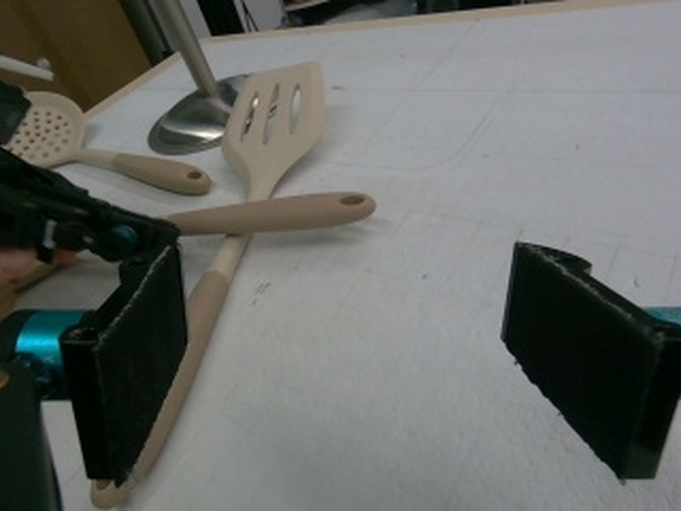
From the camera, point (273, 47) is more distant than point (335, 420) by 0.354 metres.
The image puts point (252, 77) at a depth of 0.356 metres.
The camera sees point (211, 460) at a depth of 0.178 metres.
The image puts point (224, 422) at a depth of 0.189 metres.
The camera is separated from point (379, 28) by 0.480 metres.
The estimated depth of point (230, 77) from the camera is 0.466 metres.
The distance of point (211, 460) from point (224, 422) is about 0.016 metres.
